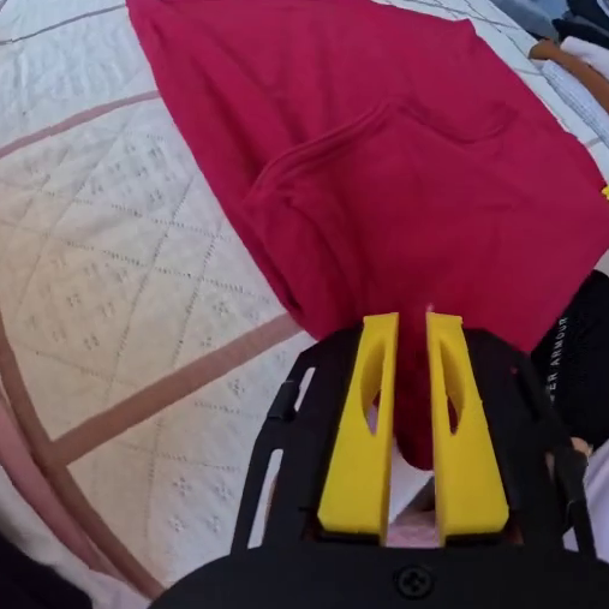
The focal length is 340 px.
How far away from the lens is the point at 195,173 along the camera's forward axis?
201 mm

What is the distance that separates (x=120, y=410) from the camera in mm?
147

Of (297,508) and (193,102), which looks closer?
(297,508)

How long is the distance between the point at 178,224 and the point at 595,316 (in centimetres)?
55.3

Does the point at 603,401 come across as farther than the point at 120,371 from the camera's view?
Yes

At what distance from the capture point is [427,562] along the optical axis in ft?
0.143

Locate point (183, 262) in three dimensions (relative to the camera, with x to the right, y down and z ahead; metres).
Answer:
(-0.066, -0.022, 0.179)

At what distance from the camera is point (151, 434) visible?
0.148 metres

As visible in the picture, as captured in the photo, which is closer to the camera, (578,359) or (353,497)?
(353,497)

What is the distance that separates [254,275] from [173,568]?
0.156 metres

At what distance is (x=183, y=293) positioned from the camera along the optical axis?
17.4cm

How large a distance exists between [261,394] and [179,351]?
1.80 inches

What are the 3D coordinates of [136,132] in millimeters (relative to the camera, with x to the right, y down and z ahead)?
(-120, -113, 204)

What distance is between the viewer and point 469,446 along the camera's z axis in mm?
67

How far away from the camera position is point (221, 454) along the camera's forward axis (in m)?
0.154

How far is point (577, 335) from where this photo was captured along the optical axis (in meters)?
0.382

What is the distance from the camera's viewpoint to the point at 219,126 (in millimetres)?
218

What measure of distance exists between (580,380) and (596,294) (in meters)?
0.175

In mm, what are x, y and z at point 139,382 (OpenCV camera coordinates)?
(-81, 35, 154)

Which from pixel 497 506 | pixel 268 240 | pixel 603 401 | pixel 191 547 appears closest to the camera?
pixel 497 506

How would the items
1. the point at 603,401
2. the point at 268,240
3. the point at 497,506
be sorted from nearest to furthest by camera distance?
the point at 497,506
the point at 268,240
the point at 603,401

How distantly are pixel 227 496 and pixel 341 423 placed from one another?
10.3 centimetres

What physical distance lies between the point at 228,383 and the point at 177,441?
0.124ft
